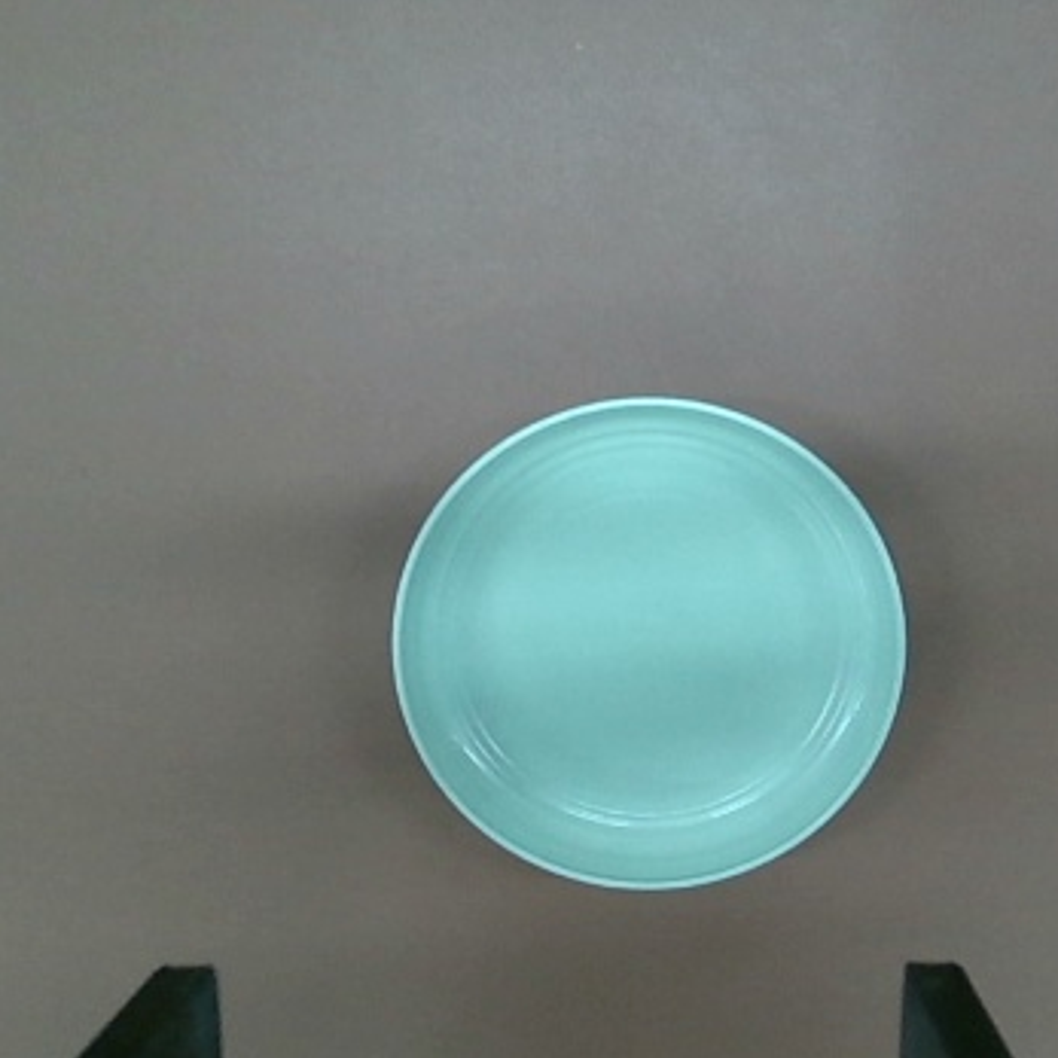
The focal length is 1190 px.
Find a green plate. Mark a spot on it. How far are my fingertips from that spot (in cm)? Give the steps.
Where the fingertips would meet: at (563, 993), depth ≈ 16.4 cm
Green plate: at (650, 623), depth ≈ 47.5 cm
Ahead = object depth − fingertip depth = 47.5 − 16.4 = 31.1 cm
Right of the fingertips ≈ 1.6 cm
Down from the fingertips ≈ -3.2 cm
Distance = √(ahead² + right² + down²) = √(31.1² + 1.6² + (-3.2)²) = 31.3 cm
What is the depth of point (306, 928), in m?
0.506
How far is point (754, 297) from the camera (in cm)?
45.3
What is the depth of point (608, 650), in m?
0.477
